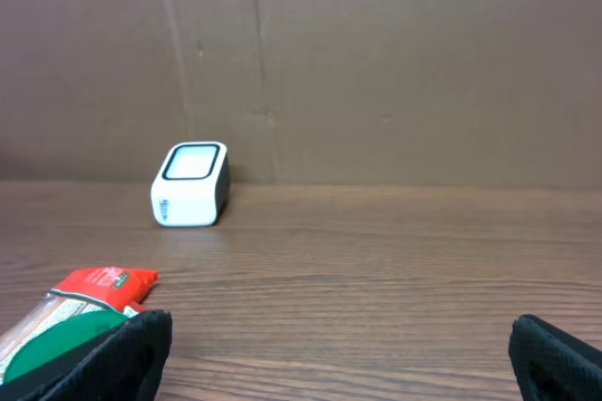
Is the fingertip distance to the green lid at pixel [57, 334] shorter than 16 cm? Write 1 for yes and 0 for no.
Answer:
0
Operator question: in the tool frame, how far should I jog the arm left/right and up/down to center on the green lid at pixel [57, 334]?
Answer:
18.0 cm to the left, then 10.2 cm down
